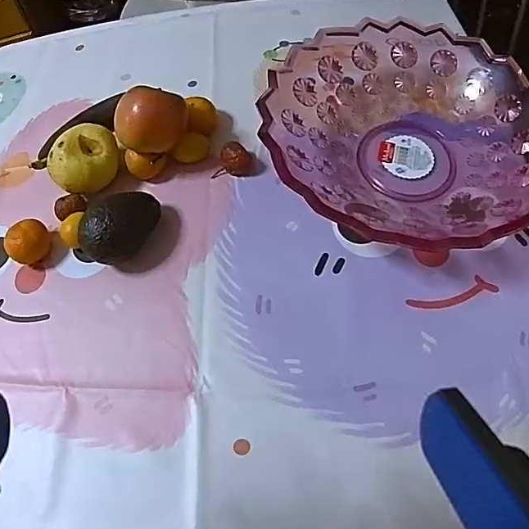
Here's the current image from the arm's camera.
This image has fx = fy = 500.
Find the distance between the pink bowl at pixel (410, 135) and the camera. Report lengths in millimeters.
I'd estimate 463 millimeters.
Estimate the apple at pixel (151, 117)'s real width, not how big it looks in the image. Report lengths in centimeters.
6.6 centimeters or so.
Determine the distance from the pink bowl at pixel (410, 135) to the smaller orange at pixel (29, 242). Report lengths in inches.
It comes to 15.1 inches.
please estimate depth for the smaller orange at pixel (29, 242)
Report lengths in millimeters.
Close to 442 millimeters.
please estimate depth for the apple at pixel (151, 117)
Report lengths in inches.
The depth is 16.9 inches.
